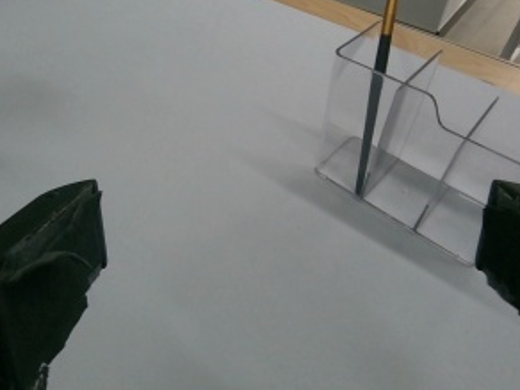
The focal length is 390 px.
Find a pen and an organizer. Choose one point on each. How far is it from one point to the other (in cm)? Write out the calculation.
Pen: at (390, 11), depth ≈ 24.3 cm
Organizer: at (519, 129), depth ≈ 22.6 cm
Gap across the image ≈ 10.3 cm
Depth gap = 24.3 - 22.6 = 1.7 cm
Total distance = sqrt(gap across the image^2 + depth gap^2) = sqrt(10.3^2 + 1.7^2) = 10.4 cm
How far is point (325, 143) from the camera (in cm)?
27.6
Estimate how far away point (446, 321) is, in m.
0.222
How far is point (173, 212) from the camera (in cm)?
27.1
